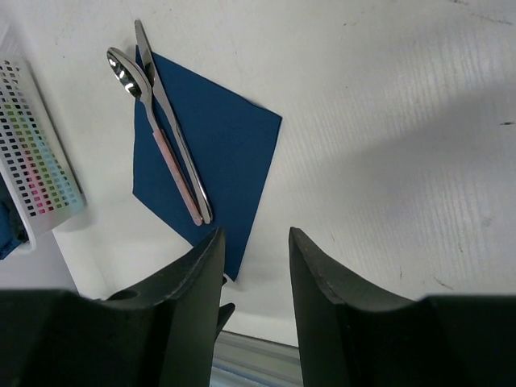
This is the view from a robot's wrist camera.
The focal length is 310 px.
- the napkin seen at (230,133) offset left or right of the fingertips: 2.4 cm to the left
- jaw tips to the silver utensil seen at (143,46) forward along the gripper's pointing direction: 25.5 cm
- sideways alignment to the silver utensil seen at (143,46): 12.2 cm to the left
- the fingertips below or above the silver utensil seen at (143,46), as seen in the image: below
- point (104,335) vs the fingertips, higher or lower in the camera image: lower
